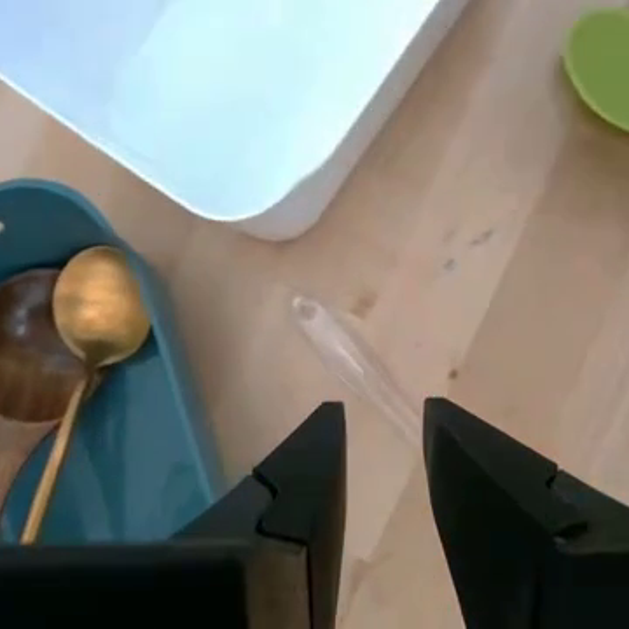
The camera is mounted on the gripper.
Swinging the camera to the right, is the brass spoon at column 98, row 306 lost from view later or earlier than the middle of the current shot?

Earlier

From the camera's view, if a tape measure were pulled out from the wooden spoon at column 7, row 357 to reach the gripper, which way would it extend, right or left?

Right

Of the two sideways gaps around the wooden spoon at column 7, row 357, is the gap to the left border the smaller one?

Yes

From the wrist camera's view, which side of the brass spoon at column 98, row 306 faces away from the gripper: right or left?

Left

